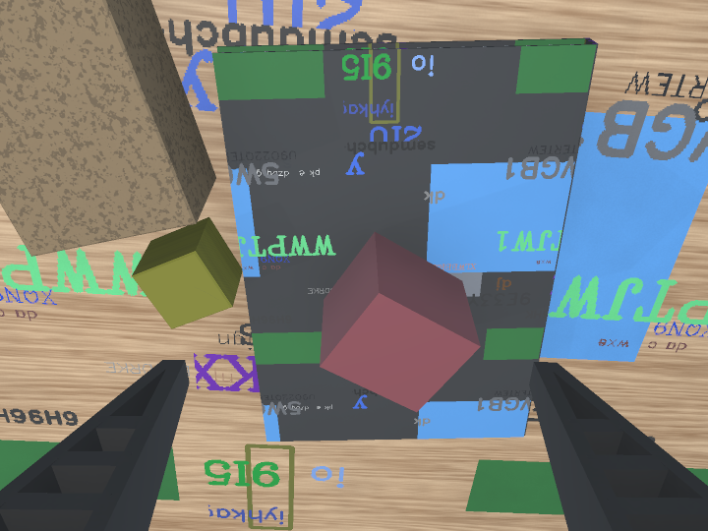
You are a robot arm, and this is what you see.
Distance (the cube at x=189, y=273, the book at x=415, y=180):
10.0 centimetres
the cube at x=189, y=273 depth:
25.1 centimetres
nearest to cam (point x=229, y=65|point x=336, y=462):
point x=229, y=65
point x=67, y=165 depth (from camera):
21.3 centimetres
